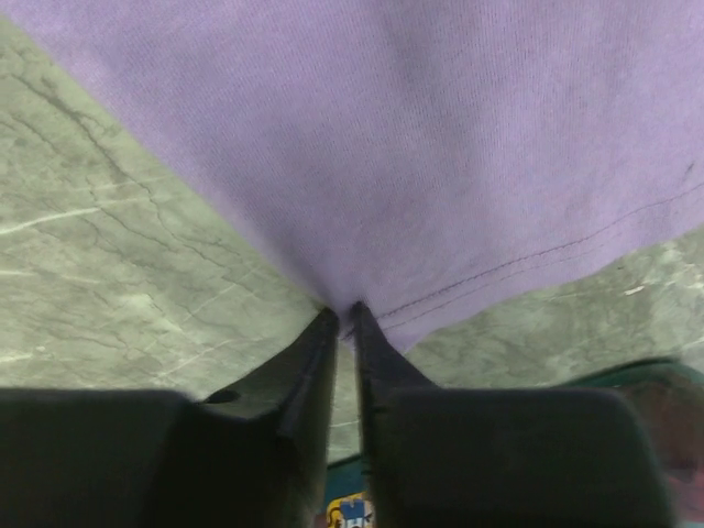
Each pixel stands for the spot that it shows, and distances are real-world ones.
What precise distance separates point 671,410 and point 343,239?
0.192 metres

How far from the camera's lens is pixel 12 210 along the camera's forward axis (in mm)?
100

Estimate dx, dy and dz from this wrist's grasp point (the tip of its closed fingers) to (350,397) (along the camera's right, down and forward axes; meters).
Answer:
(0.001, 0.044, 0.049)

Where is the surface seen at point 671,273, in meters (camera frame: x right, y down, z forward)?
(0.124, 0.005, 0.171)

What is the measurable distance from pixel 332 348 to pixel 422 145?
6.9 centimetres

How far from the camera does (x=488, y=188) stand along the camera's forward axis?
0.390ft

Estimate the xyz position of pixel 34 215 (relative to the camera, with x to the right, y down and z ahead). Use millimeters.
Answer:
(-77, -11, 101)

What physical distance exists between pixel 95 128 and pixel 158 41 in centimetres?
2.5

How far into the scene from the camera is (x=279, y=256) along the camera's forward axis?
0.125 meters

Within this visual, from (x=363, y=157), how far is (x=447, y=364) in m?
0.118

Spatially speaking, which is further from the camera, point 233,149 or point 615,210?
point 615,210

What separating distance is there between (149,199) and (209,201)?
1.4 centimetres

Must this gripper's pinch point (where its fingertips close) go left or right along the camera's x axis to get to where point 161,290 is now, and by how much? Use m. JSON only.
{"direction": "left", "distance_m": 0.054}

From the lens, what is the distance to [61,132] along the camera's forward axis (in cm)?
8.9

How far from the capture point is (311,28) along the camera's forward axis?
8.1cm

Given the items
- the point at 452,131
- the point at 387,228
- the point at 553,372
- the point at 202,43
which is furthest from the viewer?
the point at 553,372

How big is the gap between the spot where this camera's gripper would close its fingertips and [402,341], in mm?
31

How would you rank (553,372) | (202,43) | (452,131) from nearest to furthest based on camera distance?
(202,43) → (452,131) → (553,372)

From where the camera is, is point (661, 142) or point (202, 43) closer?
point (202, 43)

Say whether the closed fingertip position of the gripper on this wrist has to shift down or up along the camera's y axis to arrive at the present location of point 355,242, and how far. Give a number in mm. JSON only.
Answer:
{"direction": "up", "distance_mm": 24}

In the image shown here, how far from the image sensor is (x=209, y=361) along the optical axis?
158 millimetres

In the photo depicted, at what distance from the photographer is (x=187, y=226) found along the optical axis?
4.40 inches

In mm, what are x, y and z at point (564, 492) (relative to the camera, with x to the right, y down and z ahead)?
(14, 16, 29)

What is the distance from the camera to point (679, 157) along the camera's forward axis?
0.395 ft

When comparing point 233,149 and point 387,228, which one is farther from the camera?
point 387,228

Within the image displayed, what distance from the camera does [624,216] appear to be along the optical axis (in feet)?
0.443
